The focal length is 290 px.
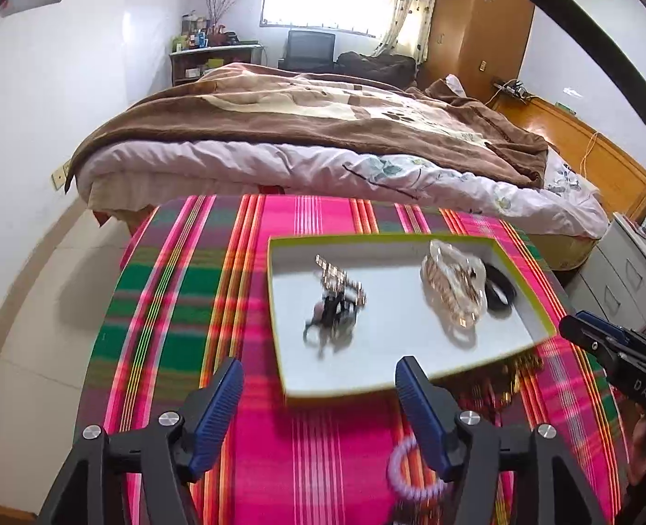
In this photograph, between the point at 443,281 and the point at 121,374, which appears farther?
the point at 443,281

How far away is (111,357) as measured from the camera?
181mm

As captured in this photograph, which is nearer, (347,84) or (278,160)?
(278,160)

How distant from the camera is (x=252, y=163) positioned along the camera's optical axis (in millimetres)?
588

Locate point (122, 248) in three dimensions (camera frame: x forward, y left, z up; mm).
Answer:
(960, 819, 74)

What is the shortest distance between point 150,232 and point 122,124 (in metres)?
0.504

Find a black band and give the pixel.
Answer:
(501, 289)

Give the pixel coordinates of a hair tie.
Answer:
(336,307)

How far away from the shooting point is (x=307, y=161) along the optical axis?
1.980ft

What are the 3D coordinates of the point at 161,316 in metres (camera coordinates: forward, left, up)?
(0.220, 0.143, -0.045)

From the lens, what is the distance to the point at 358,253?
0.293 meters

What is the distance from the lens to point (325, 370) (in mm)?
207

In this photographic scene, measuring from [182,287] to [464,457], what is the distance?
10.12 inches

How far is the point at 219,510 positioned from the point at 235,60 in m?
2.685

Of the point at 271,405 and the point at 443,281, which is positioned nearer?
the point at 271,405

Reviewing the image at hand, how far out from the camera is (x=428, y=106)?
4.654ft

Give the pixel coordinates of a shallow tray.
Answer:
(278,296)

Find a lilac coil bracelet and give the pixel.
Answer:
(411, 472)

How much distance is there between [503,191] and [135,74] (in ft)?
7.142

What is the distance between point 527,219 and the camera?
27.42 inches

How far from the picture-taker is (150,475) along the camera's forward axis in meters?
0.045
